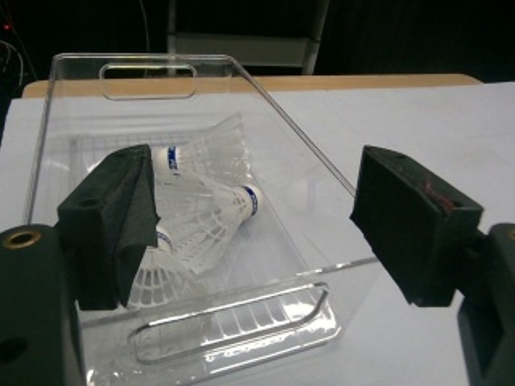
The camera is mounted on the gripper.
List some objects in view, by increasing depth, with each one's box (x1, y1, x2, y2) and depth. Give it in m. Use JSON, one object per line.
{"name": "clear plastic bin", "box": [26, 55, 380, 384], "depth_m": 0.143}
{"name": "white shuttlecock", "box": [154, 172, 264, 273], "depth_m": 0.230}
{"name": "white shuttlecock", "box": [153, 114, 253, 185], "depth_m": 0.268}

